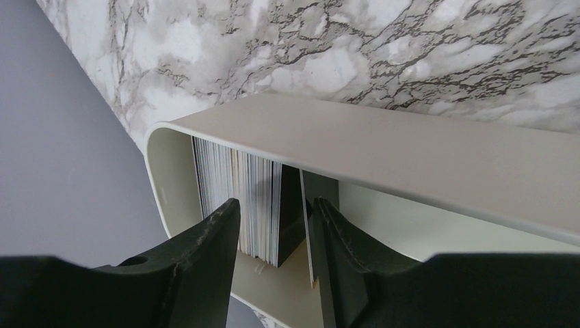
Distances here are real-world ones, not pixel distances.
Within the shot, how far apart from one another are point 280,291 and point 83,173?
29.1 centimetres

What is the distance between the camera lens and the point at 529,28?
114mm

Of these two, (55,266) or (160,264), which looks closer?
(55,266)

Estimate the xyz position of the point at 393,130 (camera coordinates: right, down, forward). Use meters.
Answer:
(0.042, -0.015, 0.124)

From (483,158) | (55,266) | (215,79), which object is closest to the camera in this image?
(55,266)

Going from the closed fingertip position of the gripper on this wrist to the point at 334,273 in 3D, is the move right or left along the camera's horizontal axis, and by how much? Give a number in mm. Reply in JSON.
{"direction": "right", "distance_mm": 22}

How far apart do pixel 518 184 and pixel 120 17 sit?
31.0 cm

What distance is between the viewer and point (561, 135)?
11.6 centimetres

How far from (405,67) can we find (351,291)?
0.114 meters

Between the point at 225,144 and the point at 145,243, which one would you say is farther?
the point at 145,243

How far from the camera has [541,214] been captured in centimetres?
7.2

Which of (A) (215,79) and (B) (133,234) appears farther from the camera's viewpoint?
(B) (133,234)

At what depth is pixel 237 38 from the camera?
19.5 centimetres

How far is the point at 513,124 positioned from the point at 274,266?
5.67 inches

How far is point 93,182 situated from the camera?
0.336 meters

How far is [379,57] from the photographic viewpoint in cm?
15.0

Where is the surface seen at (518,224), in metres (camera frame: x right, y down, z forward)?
(0.055, 0.014, 0.071)

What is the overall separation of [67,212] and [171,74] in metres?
0.194

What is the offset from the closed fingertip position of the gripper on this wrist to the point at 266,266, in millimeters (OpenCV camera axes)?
(-9, 42, 33)

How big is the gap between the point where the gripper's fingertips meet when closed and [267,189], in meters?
0.010

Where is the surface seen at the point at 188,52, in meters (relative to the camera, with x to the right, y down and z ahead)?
(-0.081, -0.089, 0.227)

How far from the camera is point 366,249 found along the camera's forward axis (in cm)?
8.3

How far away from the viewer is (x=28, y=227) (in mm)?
286

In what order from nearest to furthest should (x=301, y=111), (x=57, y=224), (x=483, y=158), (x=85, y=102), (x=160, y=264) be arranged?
(x=160, y=264) → (x=483, y=158) → (x=301, y=111) → (x=57, y=224) → (x=85, y=102)

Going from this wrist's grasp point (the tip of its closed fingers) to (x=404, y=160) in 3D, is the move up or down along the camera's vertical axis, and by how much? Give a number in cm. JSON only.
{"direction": "up", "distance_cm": 2.1}

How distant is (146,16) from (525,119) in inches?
10.51

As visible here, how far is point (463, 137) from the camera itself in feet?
0.384
